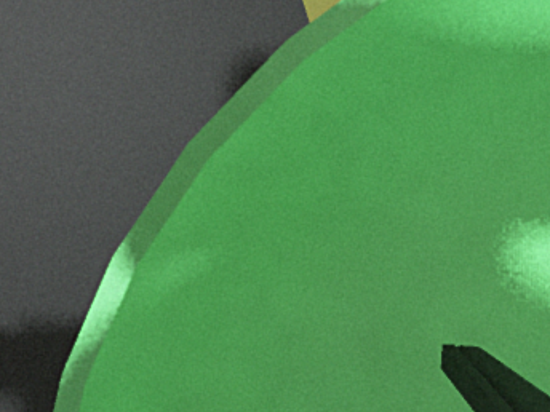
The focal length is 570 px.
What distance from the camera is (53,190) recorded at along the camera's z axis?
11.2cm

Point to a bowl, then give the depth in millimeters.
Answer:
[422,221], 118 millimeters

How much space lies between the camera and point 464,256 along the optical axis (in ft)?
0.399

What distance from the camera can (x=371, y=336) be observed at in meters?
0.123

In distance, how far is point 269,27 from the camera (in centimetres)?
11.1
